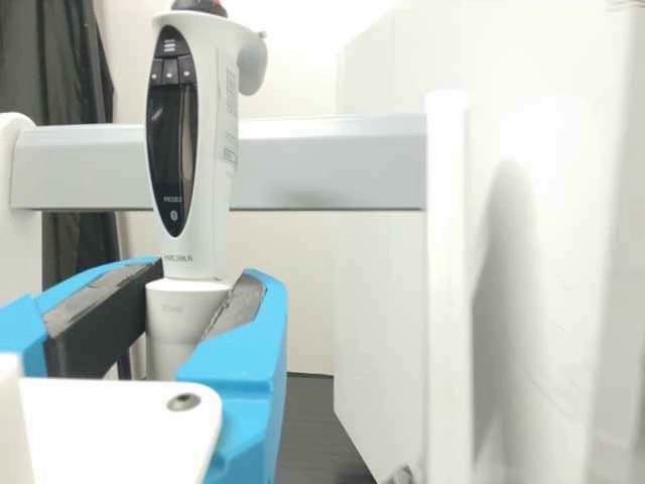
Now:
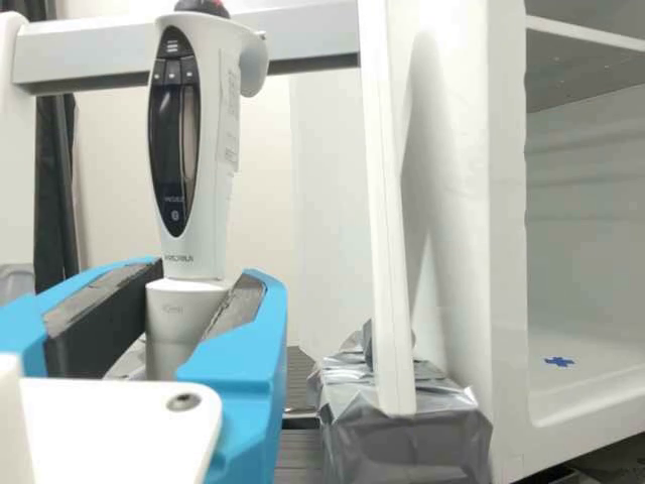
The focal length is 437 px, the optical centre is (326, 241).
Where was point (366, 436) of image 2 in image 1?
out of view
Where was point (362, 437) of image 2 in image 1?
out of view
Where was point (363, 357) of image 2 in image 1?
out of view
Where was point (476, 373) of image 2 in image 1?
out of view
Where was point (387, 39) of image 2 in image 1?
[466, 199]
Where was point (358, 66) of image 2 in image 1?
[423, 212]
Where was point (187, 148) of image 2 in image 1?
moved
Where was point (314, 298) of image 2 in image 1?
[353, 375]
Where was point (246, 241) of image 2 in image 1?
[285, 242]
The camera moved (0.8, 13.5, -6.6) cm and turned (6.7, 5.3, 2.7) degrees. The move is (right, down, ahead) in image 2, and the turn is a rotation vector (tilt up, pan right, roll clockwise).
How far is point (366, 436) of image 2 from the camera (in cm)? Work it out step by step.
Same point in image 1: out of view, so can't triangulate
Depth ≈ 25.0 cm
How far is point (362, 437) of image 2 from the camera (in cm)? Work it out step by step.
Same point in image 1: out of view, so can't triangulate
Depth ≈ 24.9 cm
